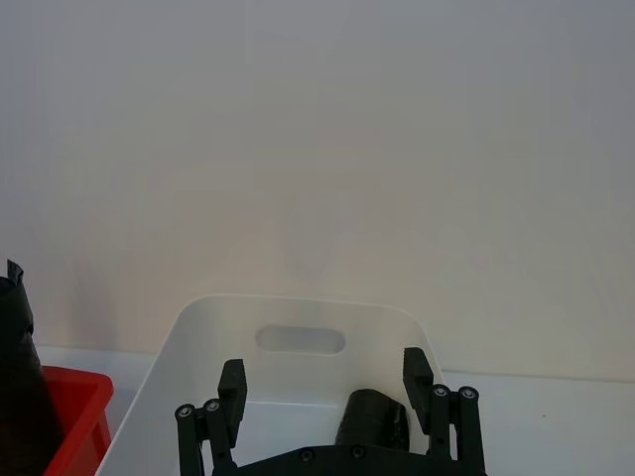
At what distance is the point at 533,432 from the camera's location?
1.201ft

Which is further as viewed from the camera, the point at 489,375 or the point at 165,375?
the point at 489,375

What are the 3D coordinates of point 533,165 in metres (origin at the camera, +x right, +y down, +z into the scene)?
(0.177, -0.060, 0.316)

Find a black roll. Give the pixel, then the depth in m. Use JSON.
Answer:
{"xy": [372, 419], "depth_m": 0.320}

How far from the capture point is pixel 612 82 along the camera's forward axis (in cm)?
28.5

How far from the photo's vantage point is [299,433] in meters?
0.344

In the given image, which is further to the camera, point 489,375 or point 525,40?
point 489,375

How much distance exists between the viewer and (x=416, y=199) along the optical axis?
331mm

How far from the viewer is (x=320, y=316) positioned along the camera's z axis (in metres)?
0.333

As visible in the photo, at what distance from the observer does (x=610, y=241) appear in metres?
0.351

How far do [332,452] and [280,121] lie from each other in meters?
0.247

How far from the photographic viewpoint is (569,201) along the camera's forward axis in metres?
0.331

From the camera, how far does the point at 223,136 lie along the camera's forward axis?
304 mm

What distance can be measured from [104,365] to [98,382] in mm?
126

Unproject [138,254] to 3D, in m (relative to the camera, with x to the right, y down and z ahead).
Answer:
(-0.162, 0.015, 0.356)

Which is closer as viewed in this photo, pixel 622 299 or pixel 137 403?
pixel 137 403

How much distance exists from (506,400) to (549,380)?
6.5cm

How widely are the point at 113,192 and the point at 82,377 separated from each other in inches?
5.82
